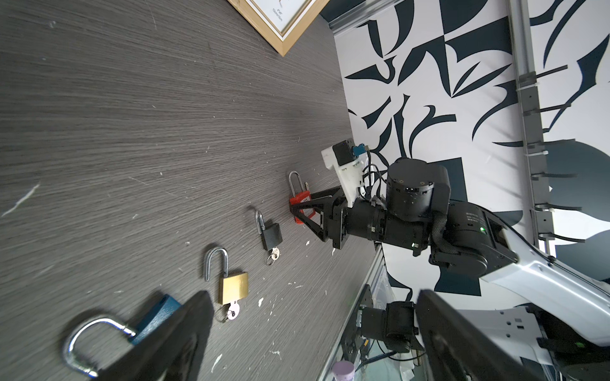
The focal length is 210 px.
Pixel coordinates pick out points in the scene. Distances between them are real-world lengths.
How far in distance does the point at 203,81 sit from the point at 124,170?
135 millimetres

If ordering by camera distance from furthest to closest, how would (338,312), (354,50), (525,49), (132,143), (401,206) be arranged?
1. (354,50)
2. (525,49)
3. (338,312)
4. (401,206)
5. (132,143)

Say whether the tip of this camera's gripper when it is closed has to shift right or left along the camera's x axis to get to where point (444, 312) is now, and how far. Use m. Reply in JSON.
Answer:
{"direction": "right", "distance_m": 0.046}

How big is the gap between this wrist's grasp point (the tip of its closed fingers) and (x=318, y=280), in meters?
0.356

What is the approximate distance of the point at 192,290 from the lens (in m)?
0.220

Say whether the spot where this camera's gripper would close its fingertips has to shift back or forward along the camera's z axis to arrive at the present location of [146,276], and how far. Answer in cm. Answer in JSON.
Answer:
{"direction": "forward", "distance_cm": 9.5}

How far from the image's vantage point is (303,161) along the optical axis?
43.3 centimetres

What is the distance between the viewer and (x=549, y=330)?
334 millimetres

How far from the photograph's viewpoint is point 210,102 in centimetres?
26.7

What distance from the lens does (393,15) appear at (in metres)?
0.645

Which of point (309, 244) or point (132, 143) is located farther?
point (309, 244)

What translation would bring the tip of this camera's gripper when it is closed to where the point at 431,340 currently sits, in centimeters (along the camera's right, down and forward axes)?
(4.4, 0.3, -1.7)

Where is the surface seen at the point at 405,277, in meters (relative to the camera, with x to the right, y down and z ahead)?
(0.345, 0.331, 0.793)

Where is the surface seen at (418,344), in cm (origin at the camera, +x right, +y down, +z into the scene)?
(22.8, 32.9, 45.9)

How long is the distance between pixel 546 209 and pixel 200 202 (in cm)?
78.1

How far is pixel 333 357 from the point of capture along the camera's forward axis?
0.427 m

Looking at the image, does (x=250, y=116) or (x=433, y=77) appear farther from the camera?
(x=433, y=77)

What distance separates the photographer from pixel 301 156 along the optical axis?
0.430m

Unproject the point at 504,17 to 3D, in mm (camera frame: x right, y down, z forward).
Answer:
(480, -386, 531)

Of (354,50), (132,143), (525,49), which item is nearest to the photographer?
(132,143)

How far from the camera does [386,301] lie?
2.449 ft

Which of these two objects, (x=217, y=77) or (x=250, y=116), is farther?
(x=250, y=116)

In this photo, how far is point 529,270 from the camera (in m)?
0.257

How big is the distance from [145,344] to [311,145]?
42.1 centimetres

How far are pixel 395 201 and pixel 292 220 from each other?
18.2cm

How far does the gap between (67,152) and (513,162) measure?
2.754ft

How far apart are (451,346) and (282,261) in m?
0.299
